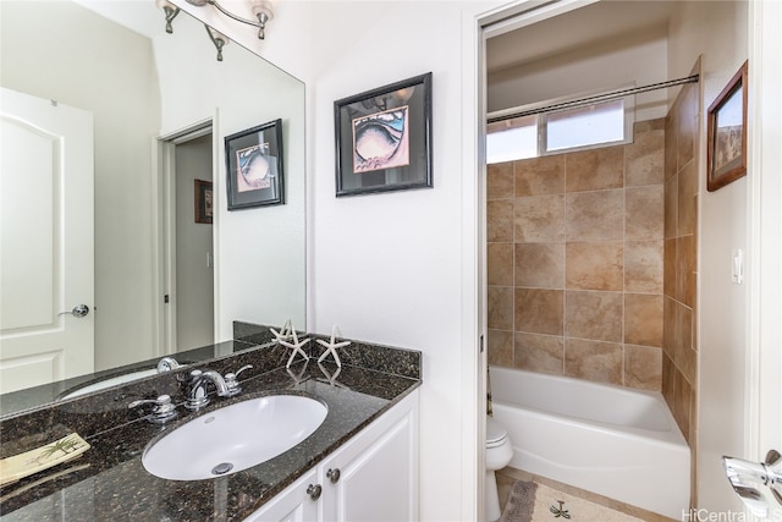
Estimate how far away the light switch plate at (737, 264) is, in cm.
99.2
